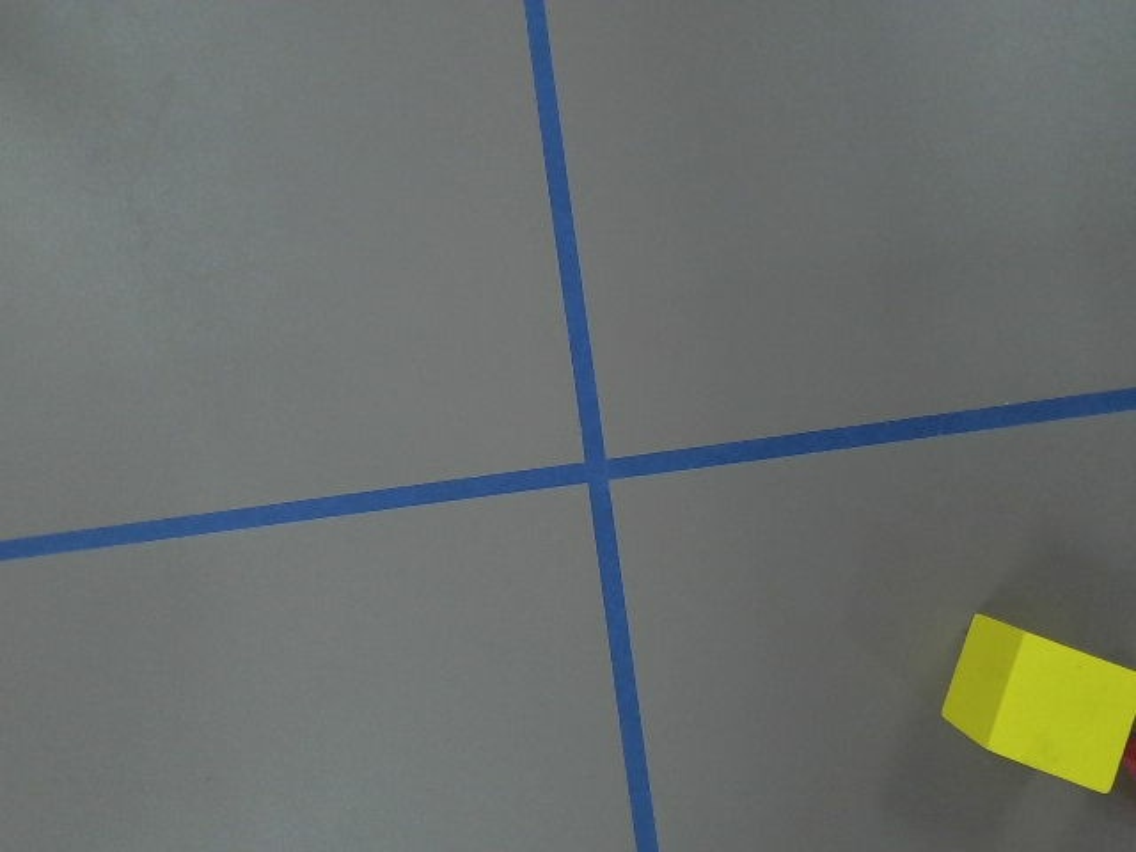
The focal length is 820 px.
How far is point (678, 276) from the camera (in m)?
0.396
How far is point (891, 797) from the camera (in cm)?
37.4
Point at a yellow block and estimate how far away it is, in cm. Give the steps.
Position in the image: (1035, 700)
Endpoints: (1021, 761), (1063, 646)
Size in the image = √((1063 - 1021)² + (761 - 646)²) = 122 px
True size ≈ 4.8 cm
Distance = focal length × true size / size in the image = 820 × 4.8 / 122 = 32.3 cm
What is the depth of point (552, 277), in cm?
40.1
